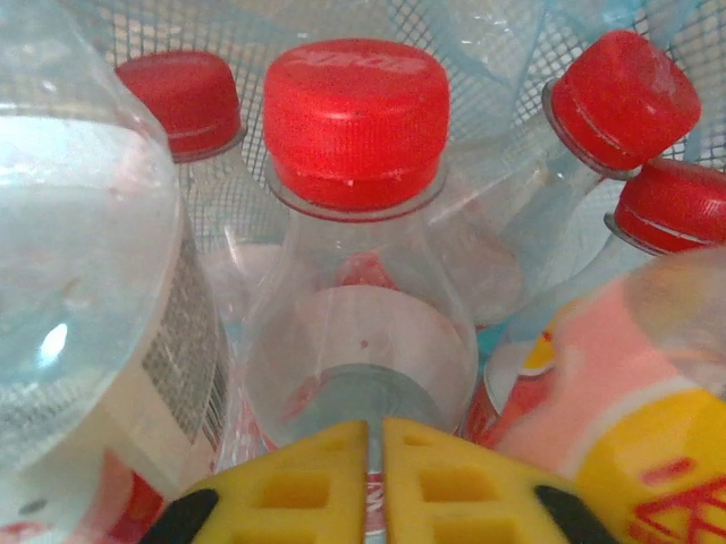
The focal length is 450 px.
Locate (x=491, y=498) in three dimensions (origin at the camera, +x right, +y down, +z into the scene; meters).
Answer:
(0.018, 0.031, 0.063)

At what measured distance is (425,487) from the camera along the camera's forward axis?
0.07 m

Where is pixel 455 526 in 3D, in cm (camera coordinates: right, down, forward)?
(1.2, 3.2, 5.7)

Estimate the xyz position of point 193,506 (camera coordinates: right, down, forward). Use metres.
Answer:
(-0.023, 0.031, 0.060)

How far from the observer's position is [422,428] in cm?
8.2

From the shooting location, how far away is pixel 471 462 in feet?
0.23

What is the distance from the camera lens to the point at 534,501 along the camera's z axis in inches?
2.32

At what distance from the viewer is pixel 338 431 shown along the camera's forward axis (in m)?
0.08

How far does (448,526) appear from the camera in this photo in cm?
5.7

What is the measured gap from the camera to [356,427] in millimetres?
84

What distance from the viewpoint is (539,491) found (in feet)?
0.20

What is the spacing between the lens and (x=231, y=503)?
0.06 metres
